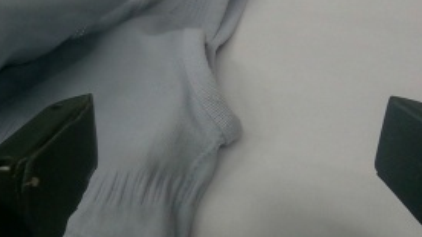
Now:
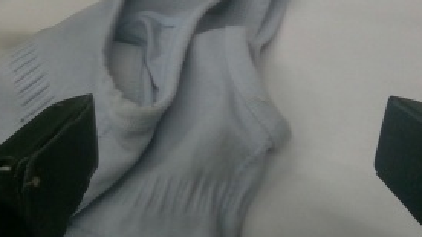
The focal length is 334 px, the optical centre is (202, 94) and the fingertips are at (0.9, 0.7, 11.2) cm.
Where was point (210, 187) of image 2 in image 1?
[164, 181]
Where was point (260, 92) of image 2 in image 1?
[215, 92]
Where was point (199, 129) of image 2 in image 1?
[153, 127]
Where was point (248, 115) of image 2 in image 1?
[203, 114]
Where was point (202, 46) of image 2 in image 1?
[158, 47]
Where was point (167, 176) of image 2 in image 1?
[125, 171]
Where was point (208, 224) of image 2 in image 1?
[162, 214]
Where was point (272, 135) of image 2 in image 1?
[225, 132]
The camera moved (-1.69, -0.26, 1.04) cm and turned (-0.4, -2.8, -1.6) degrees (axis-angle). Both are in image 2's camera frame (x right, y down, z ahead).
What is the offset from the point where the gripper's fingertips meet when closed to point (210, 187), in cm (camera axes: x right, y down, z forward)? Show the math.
Match in image 1: (164, 181)
Lens distortion: small
Corrected for the turn = (164, 181) rotated by (0.4, 2.8, 1.6) degrees = (178, 177)
Parallax in x = 178 − 210 = -32 px
Pixels from centre = 178 − 202 = -24 px
Depth = (focal length × move right − pixels from centre × move ahead) / parallax = (334 × (-1.69) − (-24) × 1.04) / (-32) = (-564.46 − (-24.96)) / (-32) = -539.5 / (-32) = 16.9 cm
Right of the camera = (x − centre x) × depth / focal length = (210 − 202) × 16.9 / 334 = 0.4 cm
Down from the camera = (y − centre y) × depth / focal length = (187 − 94) × 16.9 / 334 = 4.7 cm
Offset = (right, down, depth) − fingertips = (0.4, 4.7, 16.9) − (0.9, 0.7, 11.2) = (-0.5, 4.0, 5.7) cm
Between the fingers? no
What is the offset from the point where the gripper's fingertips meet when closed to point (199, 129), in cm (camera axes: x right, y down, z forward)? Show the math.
Match in image 1: (153, 127)
Lens distortion: small
Corrected for the turn = (153, 127) rotated by (0.4, 2.8, 1.6) degrees = (169, 123)
Parallax in x = 169 − 199 = -30 px
Pixels from centre = 169 − 202 = -33 px
Depth = (focal length × move right − pixels from centre × move ahead) / parallax = (334 × (-1.69) − (-33) × 1.04) / (-30) = (-564.46 − (-34.32)) / (-30) = -530.14 / (-30) = 17.7 cm
Right of the camera = (x − centre x) × depth / focal length = (199 − 202) × 17.7 / 334 = -0.2 cm
Down from the camera = (y − centre y) × depth / focal length = (129 − 94) × 17.7 / 334 = 1.9 cm
Offset = (right, down, depth) − fingertips = (-0.2, 1.9, 17.7) − (0.9, 0.7, 11.2) = (-1.1, 1.2, 6.5) cm
Between the fingers? no
